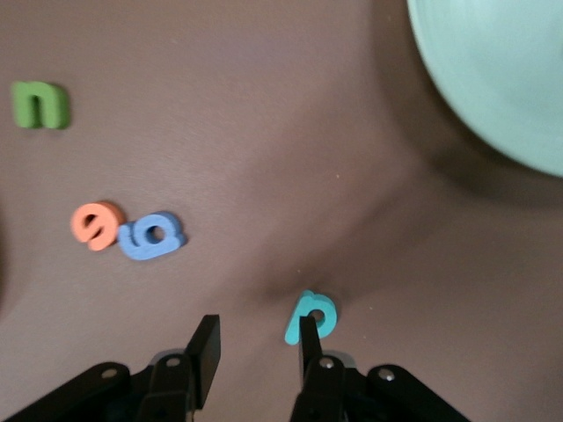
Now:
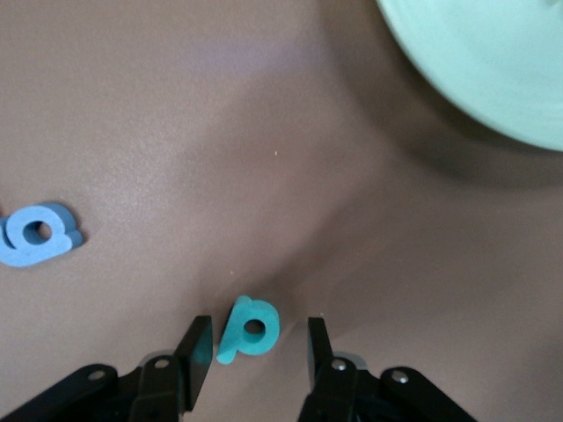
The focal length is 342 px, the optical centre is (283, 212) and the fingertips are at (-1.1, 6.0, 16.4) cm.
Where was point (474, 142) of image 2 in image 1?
[488, 161]
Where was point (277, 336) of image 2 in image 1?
[334, 323]
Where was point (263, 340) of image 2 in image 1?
[323, 327]
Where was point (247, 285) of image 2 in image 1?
[311, 281]
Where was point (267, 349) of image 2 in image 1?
[327, 334]
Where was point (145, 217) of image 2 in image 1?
[229, 223]
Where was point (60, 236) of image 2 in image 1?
[170, 238]
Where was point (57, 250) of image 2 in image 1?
[168, 248]
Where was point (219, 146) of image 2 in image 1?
[283, 163]
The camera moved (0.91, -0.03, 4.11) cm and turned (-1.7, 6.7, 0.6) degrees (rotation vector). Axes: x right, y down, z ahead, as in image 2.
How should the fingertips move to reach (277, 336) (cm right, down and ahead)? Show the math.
In image 1: (334, 323)
Lens distortion: small
Without the rotation = (334, 323) rotated by (1.7, -6.7, -0.6) degrees = (294, 310)
Disparity in y = 310 − 336 = -26 px
Pixels from centre = 310 − 212 = 98 px
Depth = (focal length × move down − pixels from centre × move ahead) ÷ disparity = (342 × (-0.03) − 98 × 4.11) ÷ (-26) = (-10.26 − 402.78) ÷ (-26) = -413.04 ÷ (-26) = 15.9 cm
Right of the camera = (x − centre x) × depth ÷ focal length = (277 − 283) × 15.9 ÷ 342 = -0.3 cm
Down from the camera = (y − centre y) × depth ÷ focal length = (336 − 212) × 15.9 ÷ 342 = 5.8 cm
From the fingertips = (right, down, depth) − fingertips = (-0.3, 5.8, 15.9) − (-1.1, 6.0, 16.4) = (0.8, -0.2, -0.5) cm
Between the fingers? yes
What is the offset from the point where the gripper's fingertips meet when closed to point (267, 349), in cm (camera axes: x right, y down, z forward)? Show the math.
In image 1: (327, 334)
Lens distortion: small
Without the rotation = (327, 334) rotated by (1.7, -6.7, -0.6) degrees = (288, 321)
Disparity in y = 321 − 349 = -28 px
Pixels from centre = 321 − 212 = 109 px
Depth = (focal length × move down − pixels from centre × move ahead) ÷ disparity = (342 × (-0.03) − 109 × 4.11) ÷ (-28) = (-10.26 − 447.99) ÷ (-28) = -458.25 ÷ (-28) = 16.4 cm
Right of the camera = (x − centre x) × depth ÷ focal length = (267 − 283) × 16.4 ÷ 342 = -0.8 cm
Down from the camera = (y − centre y) × depth ÷ focal length = (349 − 212) × 16.4 ÷ 342 = 6.6 cm
From the fingertips = (right, down, depth) − fingertips = (-0.8, 6.6, 16.4) − (-1.1, 6.0, 16.4) = (0.3, 0.6, 0.0) cm
Between the fingers? yes
